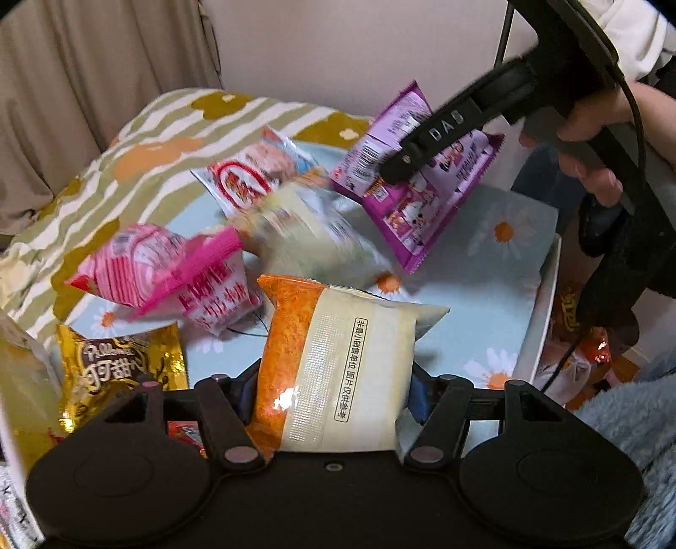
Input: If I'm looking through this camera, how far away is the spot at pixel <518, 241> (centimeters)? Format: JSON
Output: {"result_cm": 25}
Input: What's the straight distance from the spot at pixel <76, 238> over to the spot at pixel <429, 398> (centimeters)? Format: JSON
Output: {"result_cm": 90}
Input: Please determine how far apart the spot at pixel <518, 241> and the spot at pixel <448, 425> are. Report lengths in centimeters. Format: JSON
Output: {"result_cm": 24}
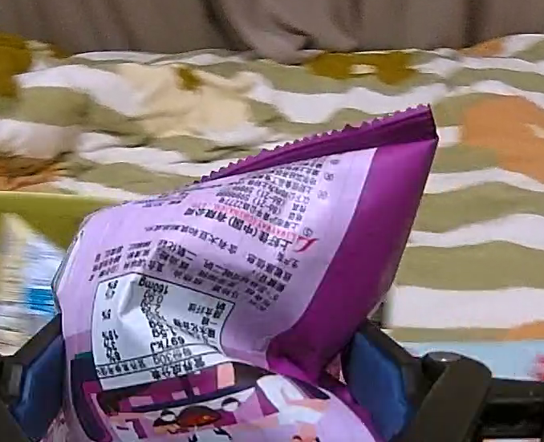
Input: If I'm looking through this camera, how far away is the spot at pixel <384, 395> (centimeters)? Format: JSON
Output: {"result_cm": 10}
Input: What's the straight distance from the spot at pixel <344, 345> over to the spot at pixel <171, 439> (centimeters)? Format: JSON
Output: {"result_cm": 4}
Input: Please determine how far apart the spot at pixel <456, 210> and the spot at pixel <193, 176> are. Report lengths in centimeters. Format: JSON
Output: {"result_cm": 43}
